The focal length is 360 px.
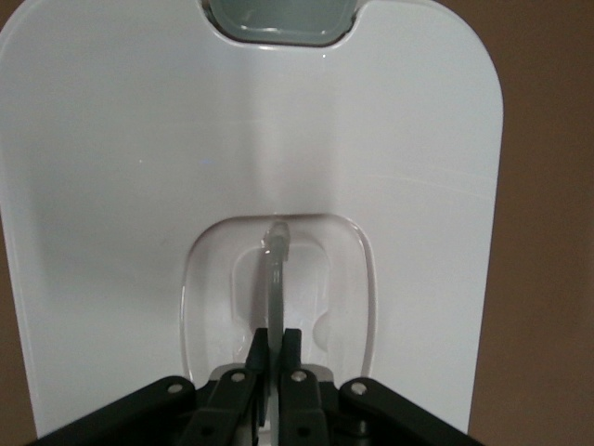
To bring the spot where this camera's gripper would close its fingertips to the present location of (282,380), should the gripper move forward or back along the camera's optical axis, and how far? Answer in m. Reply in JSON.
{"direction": "back", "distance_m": 0.046}

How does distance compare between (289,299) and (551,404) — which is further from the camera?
(551,404)

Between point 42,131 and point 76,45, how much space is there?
0.040 m

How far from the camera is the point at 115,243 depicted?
0.585 ft

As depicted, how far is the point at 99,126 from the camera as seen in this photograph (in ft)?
0.536

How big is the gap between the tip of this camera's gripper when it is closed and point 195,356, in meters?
0.057

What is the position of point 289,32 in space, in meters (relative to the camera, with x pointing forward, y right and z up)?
(0.175, -0.005, 0.095)

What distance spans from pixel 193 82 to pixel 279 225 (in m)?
0.082

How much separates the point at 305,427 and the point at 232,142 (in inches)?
5.31

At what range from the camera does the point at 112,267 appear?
0.591 feet

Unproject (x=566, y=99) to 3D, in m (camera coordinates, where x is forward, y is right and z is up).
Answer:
(0.389, 0.291, 0.139)

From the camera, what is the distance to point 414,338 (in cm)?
21.8

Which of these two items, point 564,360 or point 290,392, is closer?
point 290,392

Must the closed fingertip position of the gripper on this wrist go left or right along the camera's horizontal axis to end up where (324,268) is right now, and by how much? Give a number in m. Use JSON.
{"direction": "right", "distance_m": 0.024}

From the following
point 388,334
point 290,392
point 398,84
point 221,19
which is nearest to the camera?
point 290,392

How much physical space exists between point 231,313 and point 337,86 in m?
0.131

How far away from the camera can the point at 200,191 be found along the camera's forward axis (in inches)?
7.21

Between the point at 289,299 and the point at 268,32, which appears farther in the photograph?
the point at 289,299

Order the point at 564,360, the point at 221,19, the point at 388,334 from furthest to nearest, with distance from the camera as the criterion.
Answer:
the point at 564,360, the point at 388,334, the point at 221,19

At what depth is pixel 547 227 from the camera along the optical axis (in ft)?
1.366

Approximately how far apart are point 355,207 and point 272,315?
7.7 centimetres

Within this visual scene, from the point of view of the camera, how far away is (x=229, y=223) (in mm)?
191

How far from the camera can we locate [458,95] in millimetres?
190

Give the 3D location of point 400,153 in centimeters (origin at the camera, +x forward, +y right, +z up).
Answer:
(19.8, 5.5, 4.0)

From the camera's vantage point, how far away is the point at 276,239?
188 mm

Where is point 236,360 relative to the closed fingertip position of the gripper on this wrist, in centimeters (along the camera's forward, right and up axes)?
(3.2, -2.4, -1.1)

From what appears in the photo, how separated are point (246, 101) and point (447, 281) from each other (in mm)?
153
